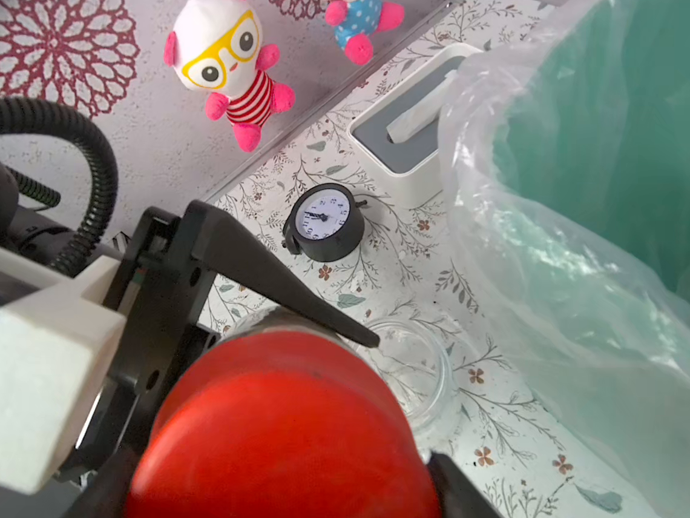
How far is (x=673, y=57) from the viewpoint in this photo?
25.2cm

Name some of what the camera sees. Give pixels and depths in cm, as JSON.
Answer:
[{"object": "small clock", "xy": [325, 222], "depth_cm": 49.9}]

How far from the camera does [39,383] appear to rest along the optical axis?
7.0cm

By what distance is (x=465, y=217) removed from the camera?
0.175 meters

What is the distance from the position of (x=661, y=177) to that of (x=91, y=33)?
24.25 inches

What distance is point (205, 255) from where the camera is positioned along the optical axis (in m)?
0.140

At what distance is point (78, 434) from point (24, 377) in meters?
0.018

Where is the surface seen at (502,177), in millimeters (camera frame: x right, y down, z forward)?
(60, -30, 170)

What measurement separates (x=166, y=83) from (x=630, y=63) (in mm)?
557

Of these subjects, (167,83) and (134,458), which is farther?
(167,83)

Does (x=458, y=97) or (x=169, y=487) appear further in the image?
(x=458, y=97)

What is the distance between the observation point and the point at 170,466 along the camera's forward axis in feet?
0.229

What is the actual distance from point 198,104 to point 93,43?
165mm

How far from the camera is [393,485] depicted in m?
0.077

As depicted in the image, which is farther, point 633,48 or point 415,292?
point 415,292

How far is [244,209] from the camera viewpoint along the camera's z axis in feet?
1.973

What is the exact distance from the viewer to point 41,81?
0.481 m

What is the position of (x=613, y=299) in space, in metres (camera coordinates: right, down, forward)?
(0.078, 0.011, 0.135)
